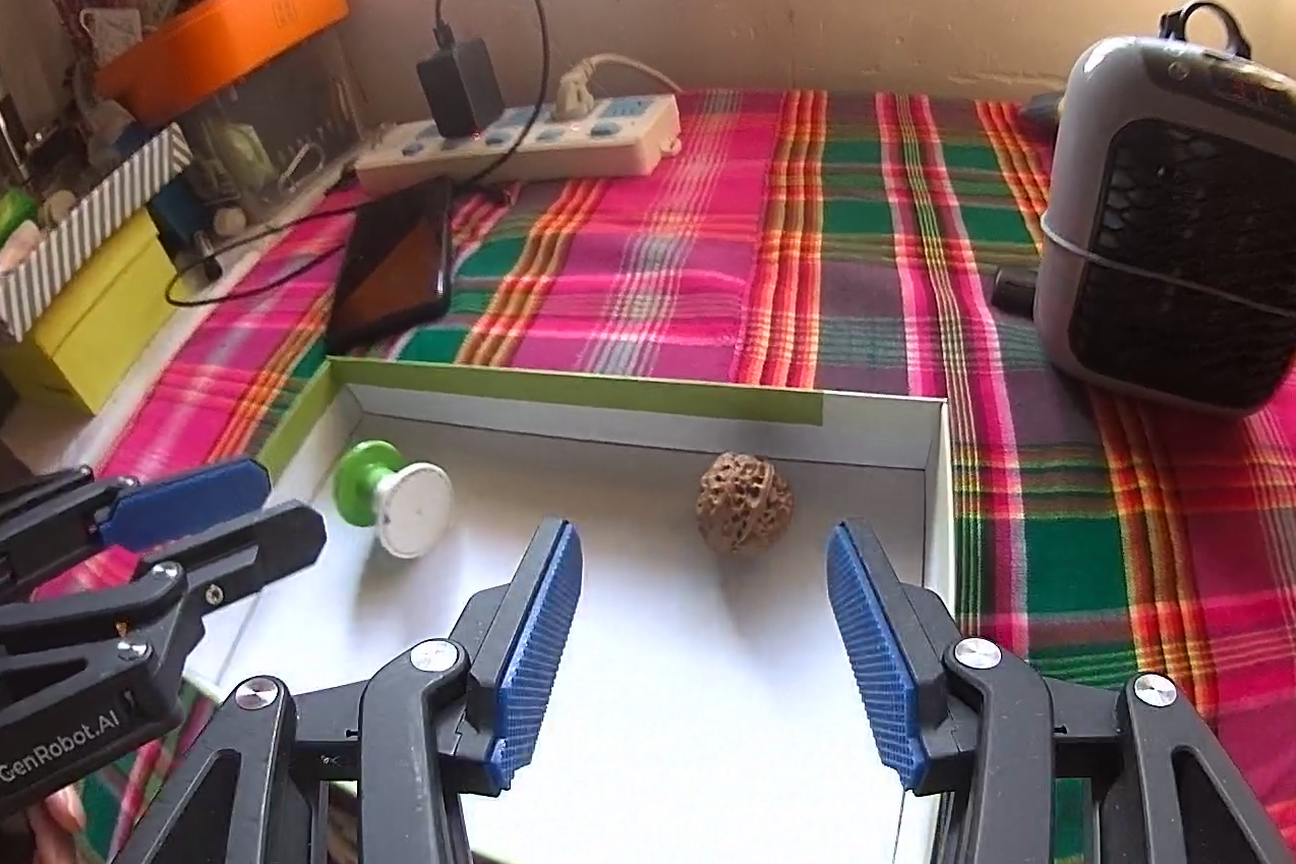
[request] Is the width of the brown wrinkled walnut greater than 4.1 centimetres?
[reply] no
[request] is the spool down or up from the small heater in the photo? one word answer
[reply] down
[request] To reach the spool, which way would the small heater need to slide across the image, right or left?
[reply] left
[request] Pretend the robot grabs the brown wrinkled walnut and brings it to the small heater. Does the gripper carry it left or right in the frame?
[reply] right
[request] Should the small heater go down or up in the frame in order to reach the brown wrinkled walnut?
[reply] down
